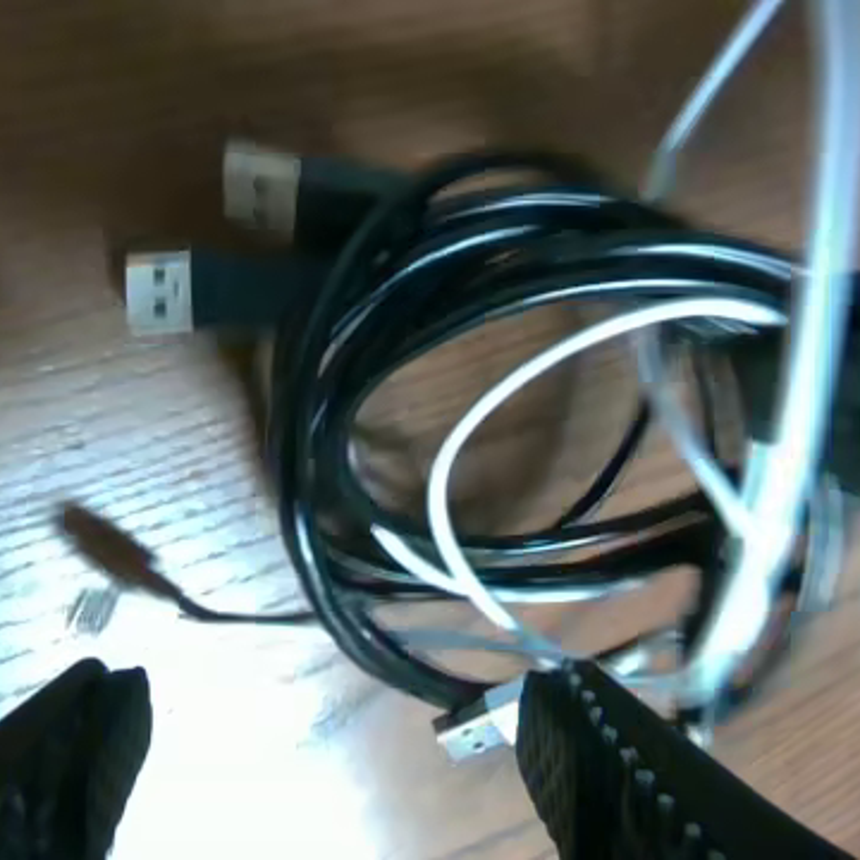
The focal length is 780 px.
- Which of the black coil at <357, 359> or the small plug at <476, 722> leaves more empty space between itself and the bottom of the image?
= the black coil
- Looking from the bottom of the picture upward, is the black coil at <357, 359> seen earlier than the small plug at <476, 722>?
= no
